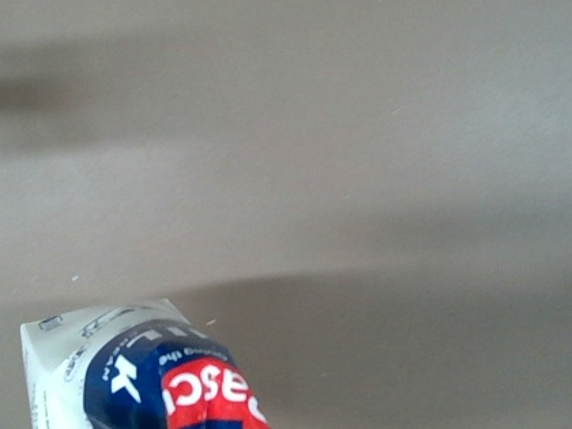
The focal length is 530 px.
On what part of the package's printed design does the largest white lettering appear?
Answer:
On the red area
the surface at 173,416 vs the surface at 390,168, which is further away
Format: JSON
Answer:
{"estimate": "surface at 390,168"}
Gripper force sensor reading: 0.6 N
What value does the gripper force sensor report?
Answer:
0.6 N
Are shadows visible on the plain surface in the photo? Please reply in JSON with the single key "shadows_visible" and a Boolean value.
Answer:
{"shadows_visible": true}
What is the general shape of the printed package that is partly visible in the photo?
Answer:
The package is box-like, with angular corners.
